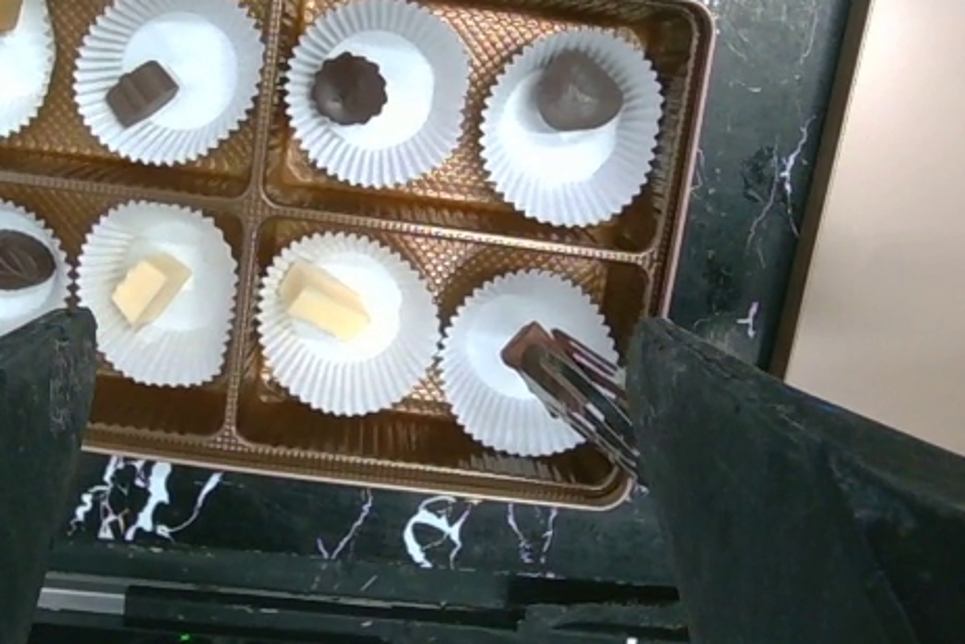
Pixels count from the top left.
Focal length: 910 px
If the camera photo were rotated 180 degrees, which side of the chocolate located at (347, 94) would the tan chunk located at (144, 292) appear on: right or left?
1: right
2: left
1

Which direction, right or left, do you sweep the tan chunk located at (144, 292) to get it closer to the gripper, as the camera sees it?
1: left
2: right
2

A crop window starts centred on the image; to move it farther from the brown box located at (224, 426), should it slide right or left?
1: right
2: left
1

